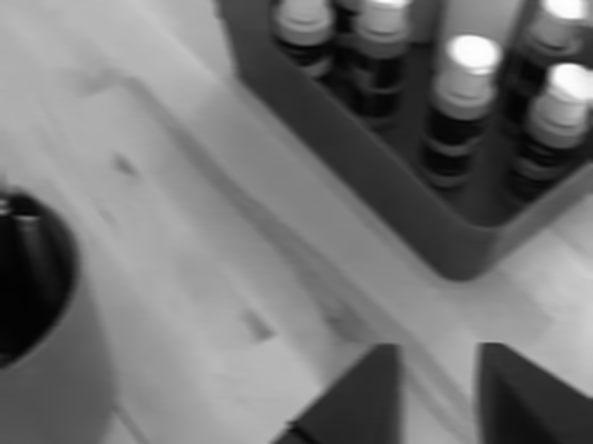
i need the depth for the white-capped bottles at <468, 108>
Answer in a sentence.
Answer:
The distance between the camera and the white-capped bottles at <468, 108> comes out to 36.5 cm.
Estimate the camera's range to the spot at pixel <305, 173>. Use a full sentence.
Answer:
In this image, the depth of the spot at pixel <305, 173> is roughly 43.4 cm.
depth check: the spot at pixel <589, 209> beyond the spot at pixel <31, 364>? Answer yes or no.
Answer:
Yes.
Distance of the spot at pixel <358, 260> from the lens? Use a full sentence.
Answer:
Measured from the camera, the spot at pixel <358, 260> is 39.4 cm away.
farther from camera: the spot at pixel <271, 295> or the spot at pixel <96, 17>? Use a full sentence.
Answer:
Looking at the spot at pixel <271, 295> and the spot at pixel <96, 17>, the one further back is the spot at pixel <96, 17>.
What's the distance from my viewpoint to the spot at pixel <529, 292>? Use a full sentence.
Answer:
By my estimate, the spot at pixel <529, 292> is 37.9 cm from the camera.
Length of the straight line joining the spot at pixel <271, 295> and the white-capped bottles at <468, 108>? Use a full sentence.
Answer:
The distance separating the spot at pixel <271, 295> and the white-capped bottles at <468, 108> is roughly 15.3 cm.
